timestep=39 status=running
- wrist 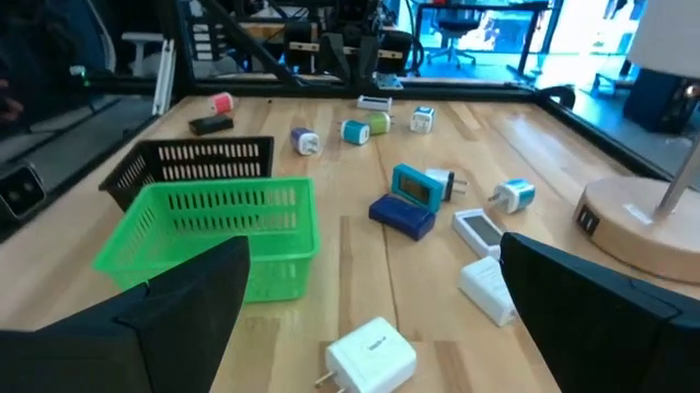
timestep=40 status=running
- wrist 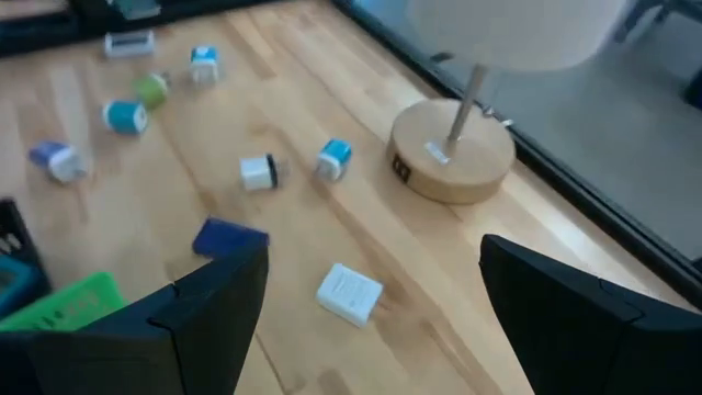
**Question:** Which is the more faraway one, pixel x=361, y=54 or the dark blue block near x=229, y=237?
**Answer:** pixel x=361, y=54

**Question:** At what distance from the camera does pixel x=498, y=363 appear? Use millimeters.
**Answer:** 294

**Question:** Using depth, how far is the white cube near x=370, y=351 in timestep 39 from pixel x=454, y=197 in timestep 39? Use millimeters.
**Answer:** 251

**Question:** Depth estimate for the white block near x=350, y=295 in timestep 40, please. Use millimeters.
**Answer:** 295

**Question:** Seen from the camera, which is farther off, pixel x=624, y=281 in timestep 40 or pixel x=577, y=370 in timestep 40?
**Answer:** pixel x=624, y=281 in timestep 40

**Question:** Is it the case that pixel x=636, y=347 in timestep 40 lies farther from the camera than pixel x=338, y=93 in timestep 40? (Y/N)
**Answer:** N

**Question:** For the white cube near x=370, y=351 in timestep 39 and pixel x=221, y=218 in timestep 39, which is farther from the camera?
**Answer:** pixel x=221, y=218 in timestep 39

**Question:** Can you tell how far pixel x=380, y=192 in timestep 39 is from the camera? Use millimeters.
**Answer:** 430

